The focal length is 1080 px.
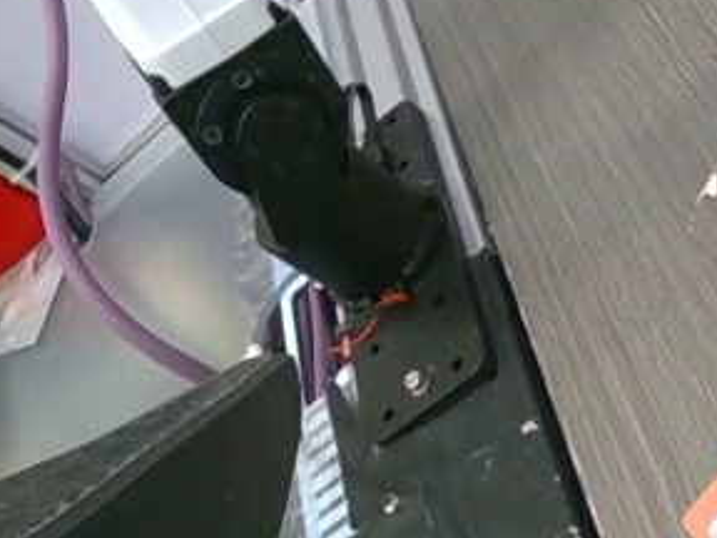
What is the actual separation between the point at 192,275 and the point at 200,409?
56.5cm

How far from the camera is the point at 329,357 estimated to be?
1.773 feet

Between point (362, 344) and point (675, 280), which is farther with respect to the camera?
point (362, 344)

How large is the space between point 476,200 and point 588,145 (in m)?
0.067

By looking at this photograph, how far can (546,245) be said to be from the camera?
472 mm

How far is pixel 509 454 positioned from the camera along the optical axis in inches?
16.80

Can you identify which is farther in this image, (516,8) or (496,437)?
(516,8)

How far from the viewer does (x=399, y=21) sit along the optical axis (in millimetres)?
660

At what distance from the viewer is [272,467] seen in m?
0.148

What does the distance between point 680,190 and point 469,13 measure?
22.7cm

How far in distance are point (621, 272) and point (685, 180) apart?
4.7 cm

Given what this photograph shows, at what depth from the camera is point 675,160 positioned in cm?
43.9

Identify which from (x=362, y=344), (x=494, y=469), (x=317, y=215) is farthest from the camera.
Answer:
(x=362, y=344)

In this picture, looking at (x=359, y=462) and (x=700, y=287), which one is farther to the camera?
(x=359, y=462)

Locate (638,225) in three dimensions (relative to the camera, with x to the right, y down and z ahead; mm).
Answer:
(116, -18, 436)

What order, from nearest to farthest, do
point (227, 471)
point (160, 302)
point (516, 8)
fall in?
1. point (227, 471)
2. point (516, 8)
3. point (160, 302)

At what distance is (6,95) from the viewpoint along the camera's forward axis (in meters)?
0.799

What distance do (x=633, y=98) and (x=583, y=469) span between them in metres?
0.177

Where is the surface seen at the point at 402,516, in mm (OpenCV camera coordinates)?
(19, 102, 450)

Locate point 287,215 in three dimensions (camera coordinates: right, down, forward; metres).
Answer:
(-0.027, -0.022, 0.461)

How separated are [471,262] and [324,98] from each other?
0.340 feet

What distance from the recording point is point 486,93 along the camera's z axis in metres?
0.561

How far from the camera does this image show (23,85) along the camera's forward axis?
0.795 m
